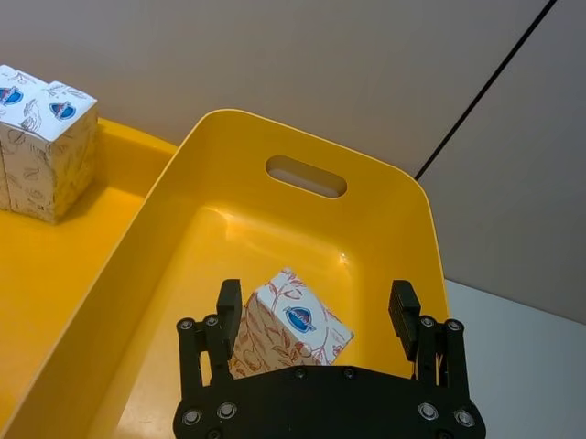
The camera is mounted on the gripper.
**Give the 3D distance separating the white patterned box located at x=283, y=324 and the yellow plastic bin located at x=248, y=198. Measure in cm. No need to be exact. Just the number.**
18

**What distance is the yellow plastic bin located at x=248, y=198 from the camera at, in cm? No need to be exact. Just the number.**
37

